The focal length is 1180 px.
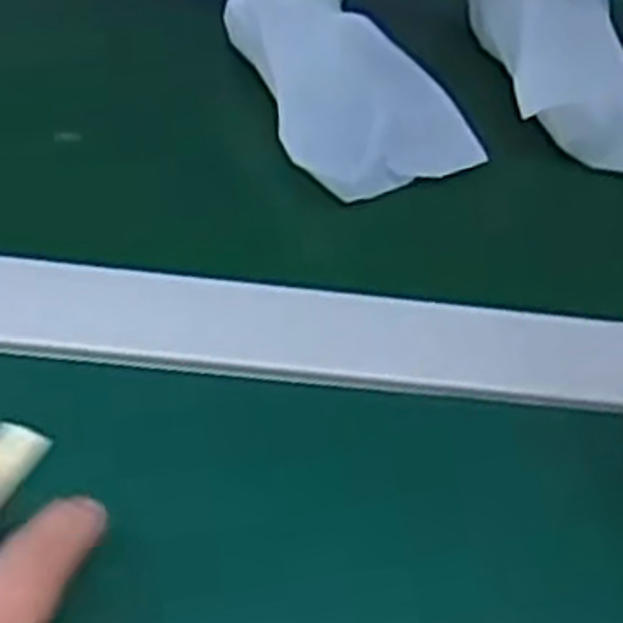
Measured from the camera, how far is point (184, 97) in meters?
0.572

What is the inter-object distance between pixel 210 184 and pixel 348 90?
93 millimetres

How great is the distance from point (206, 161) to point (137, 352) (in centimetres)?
15.5

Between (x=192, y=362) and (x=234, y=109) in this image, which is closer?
(x=192, y=362)

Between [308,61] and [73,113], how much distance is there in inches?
5.17

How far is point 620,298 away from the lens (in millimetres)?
487

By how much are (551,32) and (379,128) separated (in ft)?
0.303

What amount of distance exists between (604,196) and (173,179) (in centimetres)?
19.6

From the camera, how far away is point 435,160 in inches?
19.57

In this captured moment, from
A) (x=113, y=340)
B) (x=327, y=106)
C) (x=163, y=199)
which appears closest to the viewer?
(x=113, y=340)

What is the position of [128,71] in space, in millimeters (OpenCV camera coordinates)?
(-89, -117, 574)

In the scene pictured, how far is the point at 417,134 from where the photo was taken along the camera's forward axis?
0.494 meters

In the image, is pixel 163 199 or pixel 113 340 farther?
pixel 163 199

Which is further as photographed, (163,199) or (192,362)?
(163,199)

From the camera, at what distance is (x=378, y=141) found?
0.489 metres

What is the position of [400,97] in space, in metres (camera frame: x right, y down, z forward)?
(0.037, -0.089, 0.496)

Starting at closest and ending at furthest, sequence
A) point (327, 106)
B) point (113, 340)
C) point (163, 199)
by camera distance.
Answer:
1. point (113, 340)
2. point (327, 106)
3. point (163, 199)

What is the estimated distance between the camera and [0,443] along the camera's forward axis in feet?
1.269

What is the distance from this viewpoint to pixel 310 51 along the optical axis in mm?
491

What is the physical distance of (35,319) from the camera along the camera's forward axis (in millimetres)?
424

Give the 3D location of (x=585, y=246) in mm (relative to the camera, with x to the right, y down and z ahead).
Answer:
(117, -28, 509)

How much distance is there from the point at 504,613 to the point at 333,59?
0.245m

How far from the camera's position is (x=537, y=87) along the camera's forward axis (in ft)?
1.643
